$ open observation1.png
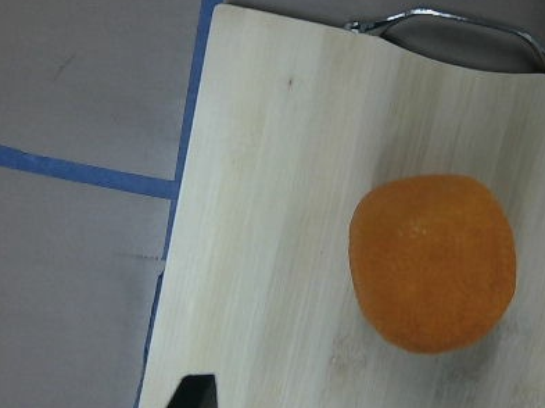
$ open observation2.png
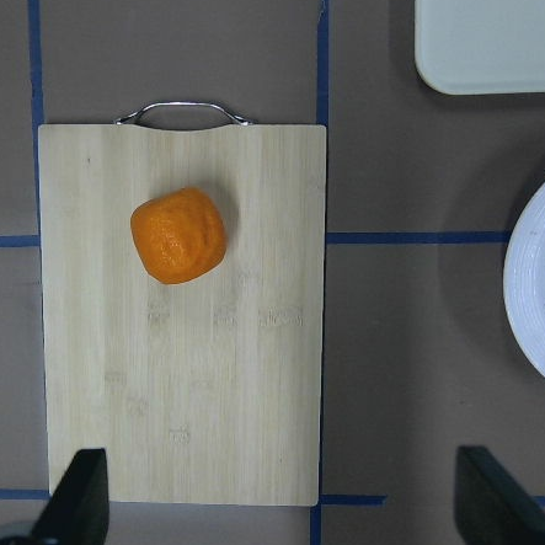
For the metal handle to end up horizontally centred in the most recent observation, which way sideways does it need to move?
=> Right
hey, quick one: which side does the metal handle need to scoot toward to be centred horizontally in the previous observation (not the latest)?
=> Left
